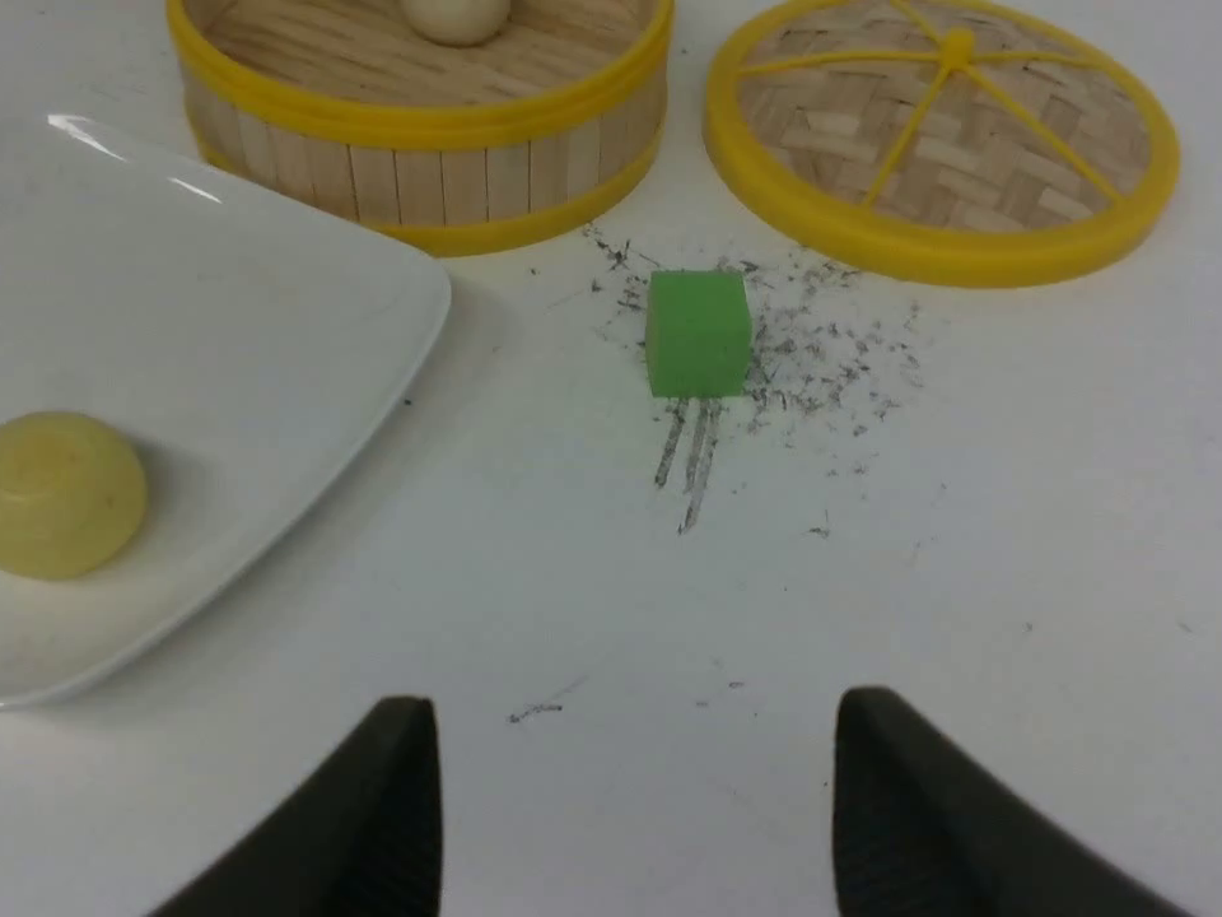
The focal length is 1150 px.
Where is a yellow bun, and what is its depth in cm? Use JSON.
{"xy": [51, 494], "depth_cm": 31.9}
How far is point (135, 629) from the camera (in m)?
0.33
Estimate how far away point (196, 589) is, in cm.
34.0
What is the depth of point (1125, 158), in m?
0.46
